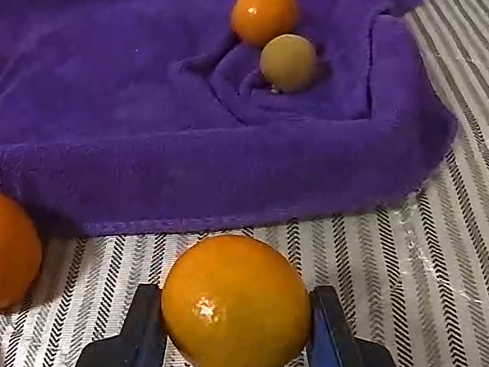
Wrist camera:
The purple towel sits 0.237 metres from the camera.
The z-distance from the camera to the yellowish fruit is 0.210 metres.
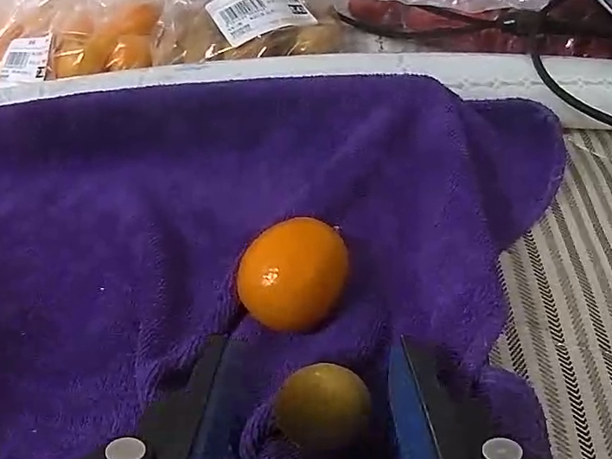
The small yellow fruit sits 0.123 metres from the camera.
